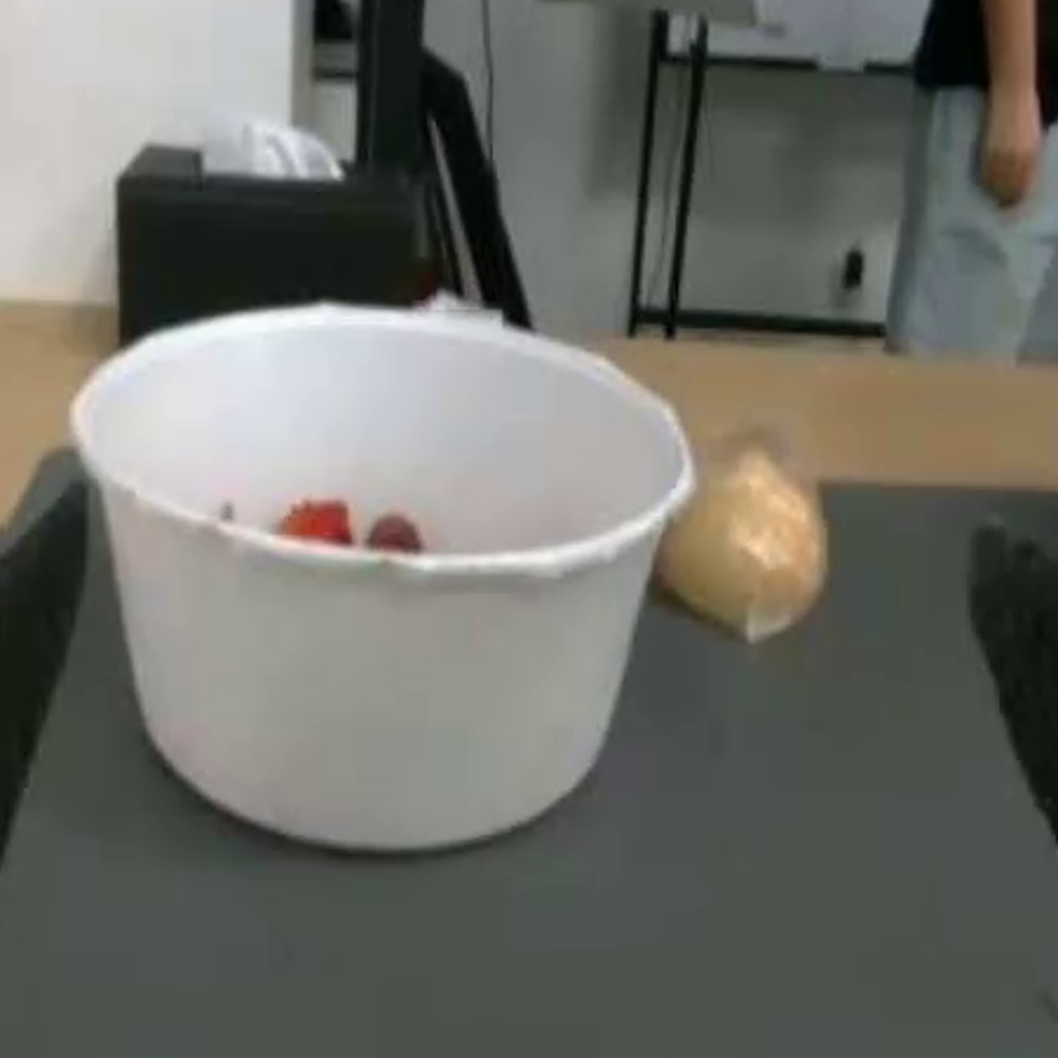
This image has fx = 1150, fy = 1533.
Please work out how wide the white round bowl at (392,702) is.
0.182 m

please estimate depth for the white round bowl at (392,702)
0.366 m

